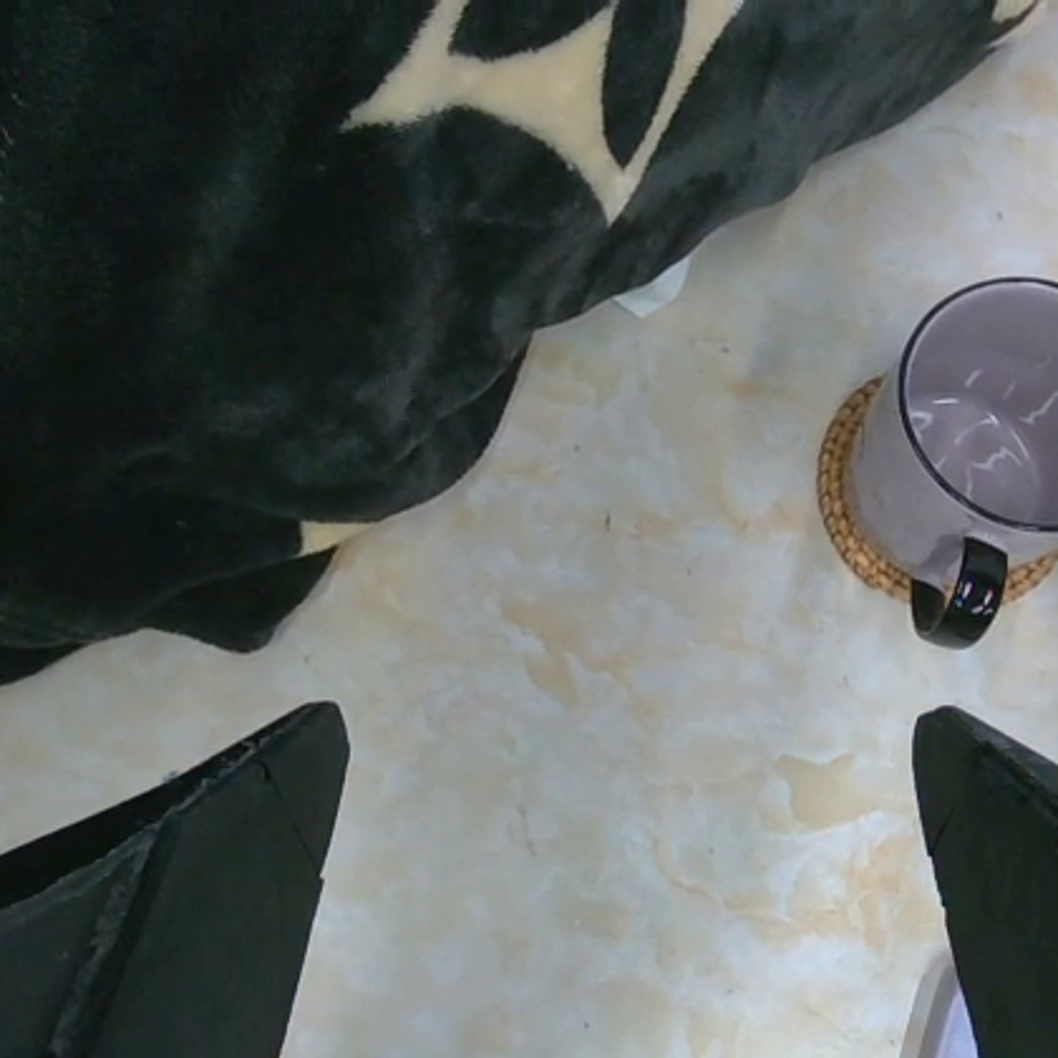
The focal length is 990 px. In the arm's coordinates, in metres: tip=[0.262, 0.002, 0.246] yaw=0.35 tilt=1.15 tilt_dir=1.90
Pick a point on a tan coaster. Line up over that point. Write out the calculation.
Tan coaster: at (835, 497)
Going straight down, the gripper lands at: (606, 823)
Gap right in the picture: about 0.091 m
Gap up in the picture: about 0.129 m
Picture right, in the arm's axes = (cos(yaw), sin(yaw)) = (cos(0.35), sin(0.35)) = (0.939, 0.343)
Picture up, in the arm's axes = (-sin(yaw), cos(yaw)) = (-0.343, 0.939)
Move = gap right * picture right + gap up * picture up = 0.091 * (0.939, 0.343) + 0.129 * (-0.343, 0.939) = (0.041, 0.152) m
Goal = tip + move = (0.262, 0.002) + (0.041, 0.152) = (0.303, 0.154) m
Distance to move = sqrt(0.041^2 + 0.152^2) = 0.157 m
Lined up already (within 0.02 m)? 0.157 >= 0.02, so no
